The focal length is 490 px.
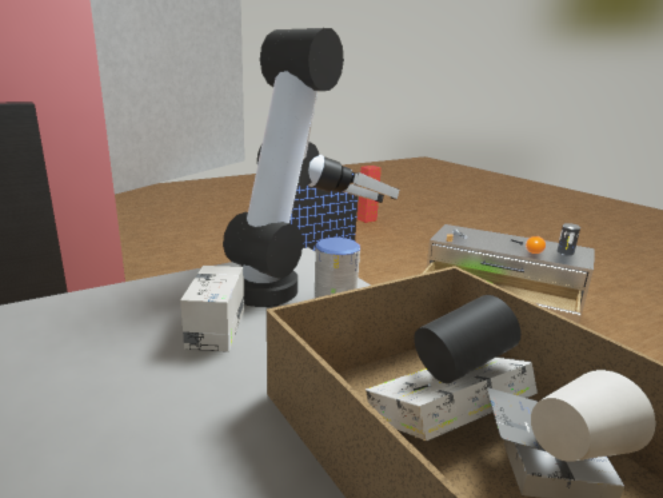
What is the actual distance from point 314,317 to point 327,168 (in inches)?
21.70

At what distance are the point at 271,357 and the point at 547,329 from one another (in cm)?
33.0

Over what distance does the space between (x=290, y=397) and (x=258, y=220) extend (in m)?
0.350

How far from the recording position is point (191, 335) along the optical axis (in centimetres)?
68.3

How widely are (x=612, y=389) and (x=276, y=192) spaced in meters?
0.537

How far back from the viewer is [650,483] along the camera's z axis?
0.509m

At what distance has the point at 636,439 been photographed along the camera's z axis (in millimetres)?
448

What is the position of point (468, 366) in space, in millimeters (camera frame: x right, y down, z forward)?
(145, 125, 529)

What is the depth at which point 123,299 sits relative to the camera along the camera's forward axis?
2.717 ft

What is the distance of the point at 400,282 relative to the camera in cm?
66.4

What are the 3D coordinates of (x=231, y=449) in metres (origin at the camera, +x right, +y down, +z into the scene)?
(-0.109, 0.217, 0.516)

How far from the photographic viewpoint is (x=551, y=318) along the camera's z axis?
0.593 meters

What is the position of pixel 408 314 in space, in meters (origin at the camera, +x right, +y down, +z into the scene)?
(0.107, 0.092, 0.693)

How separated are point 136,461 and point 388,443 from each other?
0.907 ft

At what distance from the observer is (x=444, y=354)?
0.527 metres

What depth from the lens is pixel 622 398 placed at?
45.0 centimetres

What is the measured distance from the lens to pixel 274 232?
79.0cm
